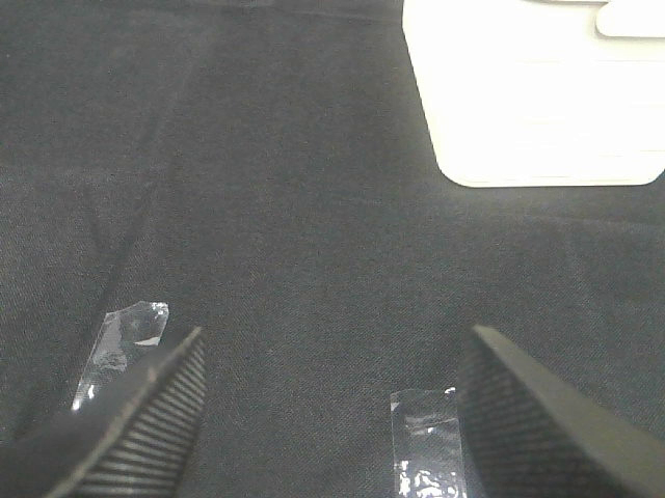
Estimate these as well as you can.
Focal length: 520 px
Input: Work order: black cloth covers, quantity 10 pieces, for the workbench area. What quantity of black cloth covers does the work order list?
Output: 10 pieces
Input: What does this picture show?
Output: It shows a surface covered in black cloth, with a white plastic-looking object at the top right and gripper fingers at the bottom.
Input: What depth would a depth sensor at the camera report for the black cloth-covered table located at x=292, y=208?
Output: 466 mm
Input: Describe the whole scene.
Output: A dark, slightly creased cloth fills most of the view, and part of a smooth white object with rounded corners sits at the top right. Two blurry, ridged gripper fingers reach in from the bottom corners. Two shiny strips of what looks like clear tape are near the bottom.
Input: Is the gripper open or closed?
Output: The gripper is open, with a wide gap between its fingers.
